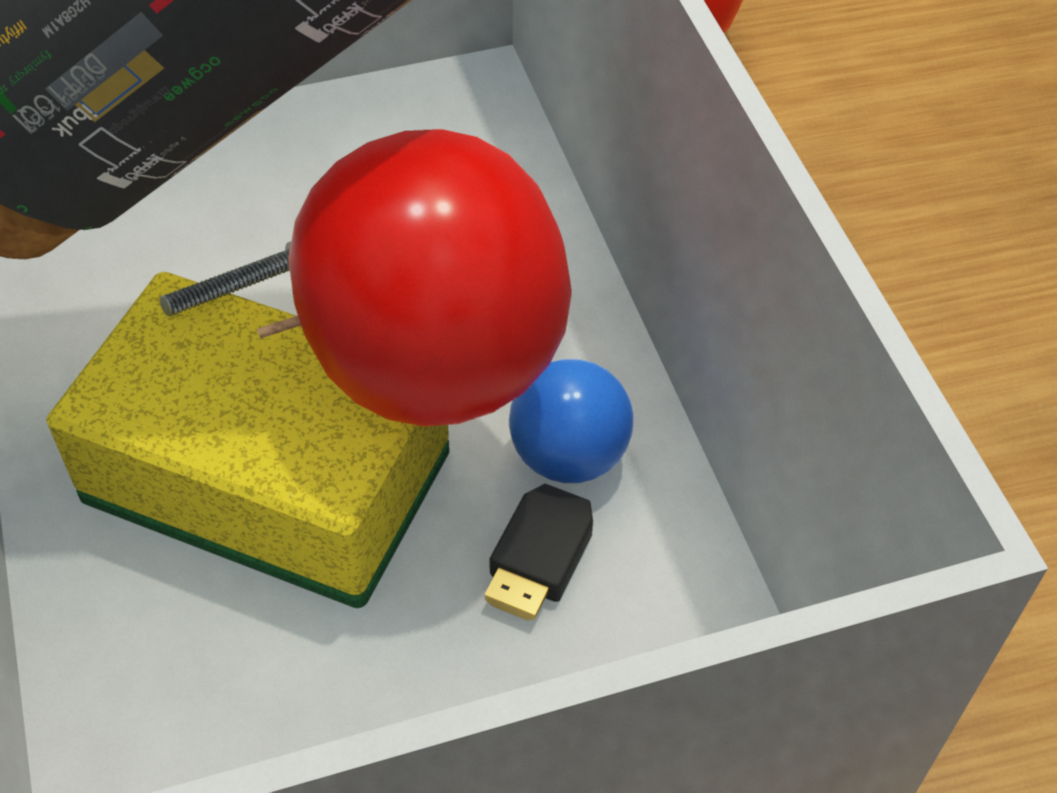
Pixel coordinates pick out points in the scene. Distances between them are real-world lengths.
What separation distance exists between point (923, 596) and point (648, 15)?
18.0 cm

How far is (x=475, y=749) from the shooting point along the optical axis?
235 millimetres

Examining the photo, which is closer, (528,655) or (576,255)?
(528,655)

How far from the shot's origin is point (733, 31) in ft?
1.710

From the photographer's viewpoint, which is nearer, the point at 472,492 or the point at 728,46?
the point at 728,46

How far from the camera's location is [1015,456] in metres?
0.411

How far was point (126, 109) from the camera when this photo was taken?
30.3cm

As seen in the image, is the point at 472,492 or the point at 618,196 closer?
the point at 472,492

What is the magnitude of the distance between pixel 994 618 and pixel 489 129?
0.905 feet

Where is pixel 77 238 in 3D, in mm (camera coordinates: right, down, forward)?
(-141, -49, 452)

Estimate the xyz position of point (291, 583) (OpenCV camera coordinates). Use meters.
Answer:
(-0.062, 0.049, 0.378)

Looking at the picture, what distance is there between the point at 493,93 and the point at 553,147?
0.108ft

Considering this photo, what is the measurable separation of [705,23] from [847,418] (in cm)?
10.0

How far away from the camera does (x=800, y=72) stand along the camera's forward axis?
508mm

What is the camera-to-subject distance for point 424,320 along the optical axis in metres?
0.312

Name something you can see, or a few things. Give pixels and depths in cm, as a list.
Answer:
- ball (572, 422): 37.5 cm
- bolt (225, 283): 38.4 cm

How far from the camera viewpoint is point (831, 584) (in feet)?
1.103

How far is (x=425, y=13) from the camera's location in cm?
48.9
